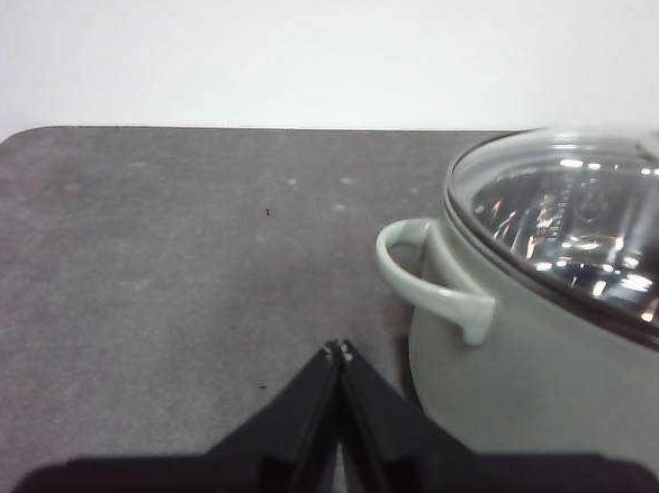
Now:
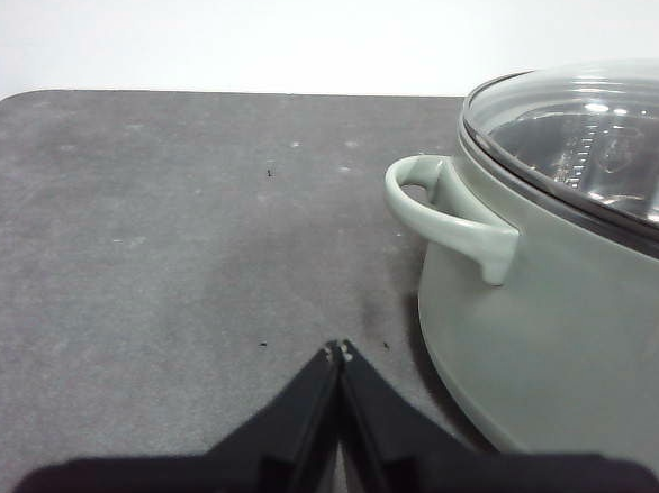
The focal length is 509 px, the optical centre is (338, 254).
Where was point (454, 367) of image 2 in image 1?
[441, 415]
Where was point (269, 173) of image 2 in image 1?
[268, 212]
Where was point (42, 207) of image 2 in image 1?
[50, 249]
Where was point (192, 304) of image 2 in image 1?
[196, 348]
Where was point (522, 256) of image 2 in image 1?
[498, 321]
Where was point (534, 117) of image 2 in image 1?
[515, 174]
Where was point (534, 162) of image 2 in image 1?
[516, 215]
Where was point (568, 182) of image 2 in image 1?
[549, 228]
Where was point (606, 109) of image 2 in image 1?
[581, 164]
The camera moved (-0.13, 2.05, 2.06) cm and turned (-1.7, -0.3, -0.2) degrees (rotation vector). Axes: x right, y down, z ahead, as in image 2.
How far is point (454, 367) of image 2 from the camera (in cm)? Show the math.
Match in image 1: (441, 415)
Lens distortion: small
Corrected for the turn = (441, 415) rotated by (1.7, 0.3, 0.2) degrees = (442, 399)
Parallax in y = 399 − 367 = 32 px
Pixels from centre = 399 − 254 = 145 px
Depth = (focal length × move down − pixels from centre × move ahead) / parallax = (509 × 2.05 − 145 × 2.06) / 32 = (1043.45 − 298.7) / 32 = 744.75 / 32 = 23.3 cm
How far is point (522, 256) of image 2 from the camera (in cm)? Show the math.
Match in image 1: (498, 321)
Lens distortion: small
Corrected for the turn = (498, 321) rotated by (1.7, 0.3, 0.2) degrees = (500, 306)
Parallax in y = 306 − 256 = 50 px
Pixels from centre = 306 − 254 = 52 px
Depth = (focal length × move down − pixels from centre × move ahead) / parallax = (509 × 2.05 − 52 × 2.06) / 50 = (1043.45 − 107.12) / 50 = 936.33 / 50 = 18.7 cm
